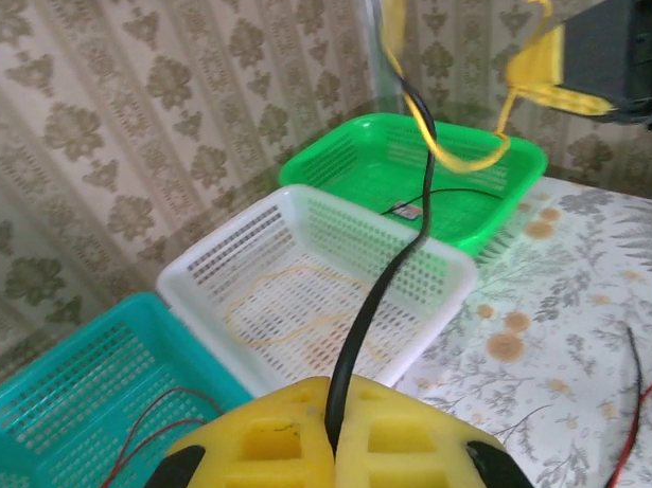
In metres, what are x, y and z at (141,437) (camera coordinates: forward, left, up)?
(0.494, 0.223, -0.234)

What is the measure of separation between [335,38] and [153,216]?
454 millimetres

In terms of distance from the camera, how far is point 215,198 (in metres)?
0.679

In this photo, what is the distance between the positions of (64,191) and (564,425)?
0.626m

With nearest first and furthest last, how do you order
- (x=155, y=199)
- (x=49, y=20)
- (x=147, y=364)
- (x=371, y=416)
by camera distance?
(x=371, y=416), (x=49, y=20), (x=147, y=364), (x=155, y=199)

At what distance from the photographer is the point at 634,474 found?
36.2 centimetres

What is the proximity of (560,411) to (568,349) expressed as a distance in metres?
0.077

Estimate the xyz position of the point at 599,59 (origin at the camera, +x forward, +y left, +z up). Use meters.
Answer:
(0.223, -0.150, 0.101)

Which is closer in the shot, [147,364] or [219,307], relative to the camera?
[147,364]

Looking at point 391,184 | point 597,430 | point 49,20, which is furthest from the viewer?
point 391,184

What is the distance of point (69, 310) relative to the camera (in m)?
0.565

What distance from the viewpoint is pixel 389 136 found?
78.6cm

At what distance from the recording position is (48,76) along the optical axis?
1.528 ft

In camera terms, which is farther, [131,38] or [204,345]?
[131,38]

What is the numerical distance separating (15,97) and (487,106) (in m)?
0.714

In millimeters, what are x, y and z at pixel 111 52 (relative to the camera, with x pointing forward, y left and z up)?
(503, 262, 235)

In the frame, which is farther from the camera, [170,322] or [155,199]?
[155,199]

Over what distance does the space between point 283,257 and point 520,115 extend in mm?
484

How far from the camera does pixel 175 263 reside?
0.568 metres

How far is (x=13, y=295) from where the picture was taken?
51.0 cm

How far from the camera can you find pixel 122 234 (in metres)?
0.585

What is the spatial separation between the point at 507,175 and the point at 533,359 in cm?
30.8

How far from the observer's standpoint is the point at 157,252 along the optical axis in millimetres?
633
